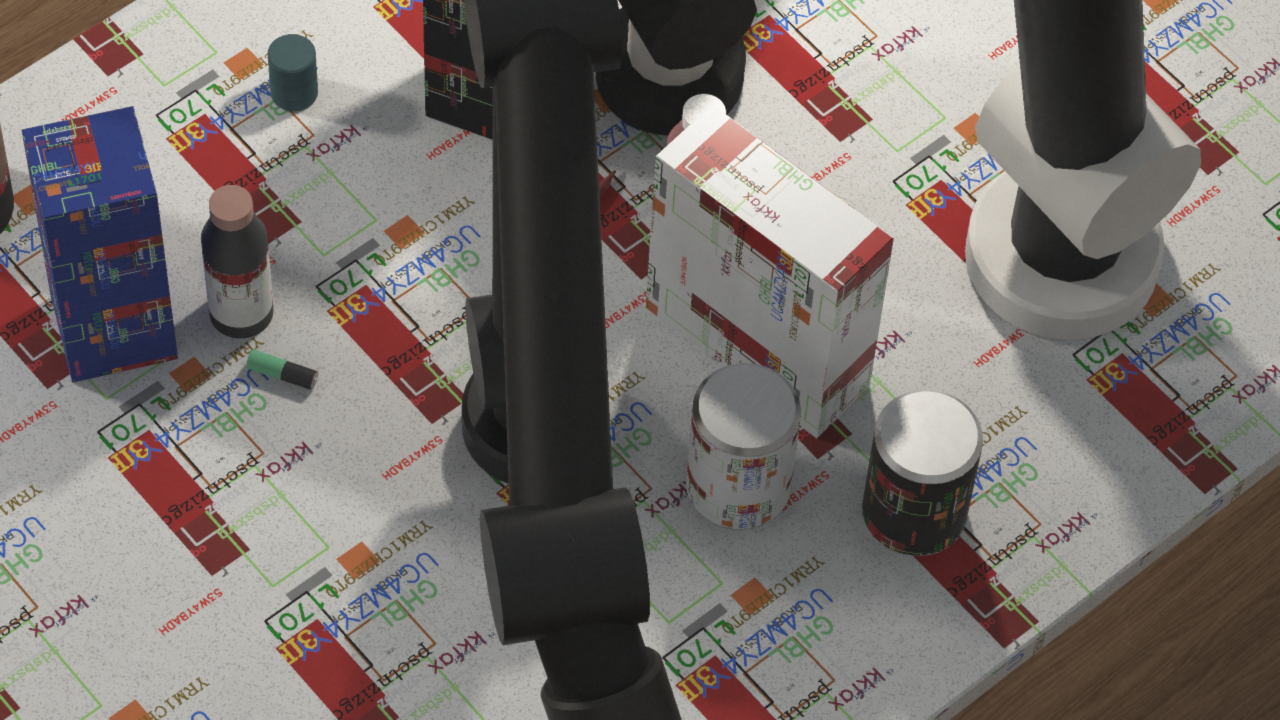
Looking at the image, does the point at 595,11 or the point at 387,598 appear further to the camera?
the point at 387,598

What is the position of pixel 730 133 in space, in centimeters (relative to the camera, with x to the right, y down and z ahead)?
(6.2, -15.5, 266.4)

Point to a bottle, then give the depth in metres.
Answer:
(236, 265), 2.710 metres

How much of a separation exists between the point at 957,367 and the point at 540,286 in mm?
628

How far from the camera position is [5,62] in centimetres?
376.7

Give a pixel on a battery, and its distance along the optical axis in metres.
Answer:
(282, 369), 2.763 metres

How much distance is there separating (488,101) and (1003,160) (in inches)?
15.32

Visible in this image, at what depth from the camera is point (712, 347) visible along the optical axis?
9.132ft

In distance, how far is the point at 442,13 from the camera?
278.0cm

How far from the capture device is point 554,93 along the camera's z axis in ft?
7.523

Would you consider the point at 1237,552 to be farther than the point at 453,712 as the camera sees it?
Yes

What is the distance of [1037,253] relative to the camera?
9.141 feet

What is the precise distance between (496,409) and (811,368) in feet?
0.725

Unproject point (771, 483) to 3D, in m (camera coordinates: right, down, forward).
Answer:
(0.090, 0.085, 2.674)

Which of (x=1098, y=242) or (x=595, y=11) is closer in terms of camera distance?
(x=595, y=11)

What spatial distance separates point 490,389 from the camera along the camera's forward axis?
2.632 metres

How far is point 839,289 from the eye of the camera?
8.532 ft

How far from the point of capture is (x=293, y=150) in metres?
2.879

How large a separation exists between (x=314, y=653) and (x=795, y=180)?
0.461 m
